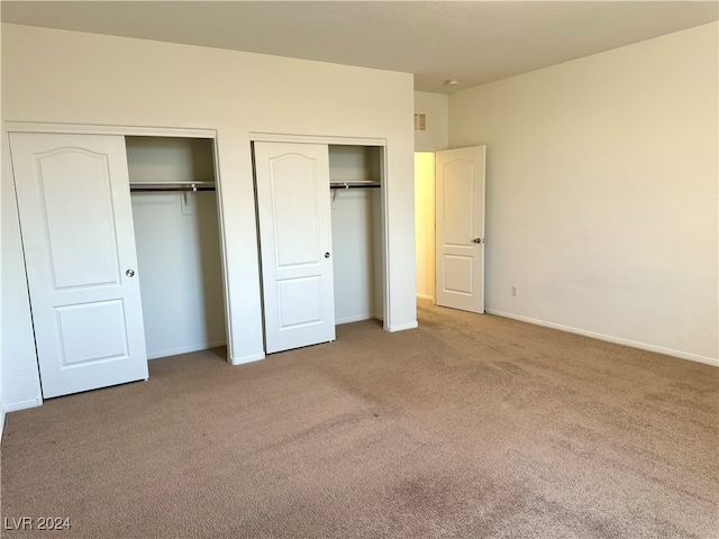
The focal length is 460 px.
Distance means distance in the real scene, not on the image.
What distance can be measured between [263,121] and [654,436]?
386 cm

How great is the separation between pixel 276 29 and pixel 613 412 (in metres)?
3.74

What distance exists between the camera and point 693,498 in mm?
2301

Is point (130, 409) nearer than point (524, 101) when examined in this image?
Yes

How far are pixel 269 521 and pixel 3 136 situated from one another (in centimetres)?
318

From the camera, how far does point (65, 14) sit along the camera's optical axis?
3.12 metres

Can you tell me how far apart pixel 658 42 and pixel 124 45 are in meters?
4.47

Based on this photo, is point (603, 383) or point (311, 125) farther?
point (311, 125)

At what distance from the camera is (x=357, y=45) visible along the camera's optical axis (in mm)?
3967

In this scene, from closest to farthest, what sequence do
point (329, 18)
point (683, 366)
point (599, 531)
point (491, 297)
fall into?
1. point (599, 531)
2. point (329, 18)
3. point (683, 366)
4. point (491, 297)

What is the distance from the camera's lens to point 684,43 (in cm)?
387

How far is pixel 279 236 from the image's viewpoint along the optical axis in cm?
450

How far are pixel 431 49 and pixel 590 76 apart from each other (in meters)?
1.68

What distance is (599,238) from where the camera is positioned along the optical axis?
4691 mm

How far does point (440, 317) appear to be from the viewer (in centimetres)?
590

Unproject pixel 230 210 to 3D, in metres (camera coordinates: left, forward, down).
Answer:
(1.16, 4.17, -0.53)

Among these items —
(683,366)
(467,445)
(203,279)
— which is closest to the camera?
(467,445)

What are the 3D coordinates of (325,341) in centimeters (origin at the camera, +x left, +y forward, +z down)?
(37, 494, 78)

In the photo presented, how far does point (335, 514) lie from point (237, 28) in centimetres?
337

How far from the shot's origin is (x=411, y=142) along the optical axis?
5.11m

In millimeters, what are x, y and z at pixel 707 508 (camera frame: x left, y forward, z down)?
(-1677, 2225, 1152)

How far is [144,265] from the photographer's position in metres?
4.42
